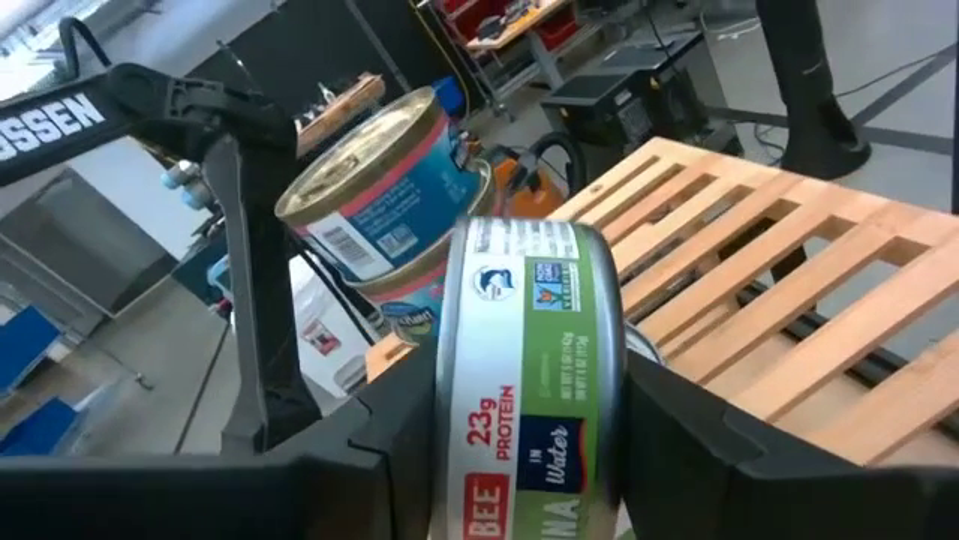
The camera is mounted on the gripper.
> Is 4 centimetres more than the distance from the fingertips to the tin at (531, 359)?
yep
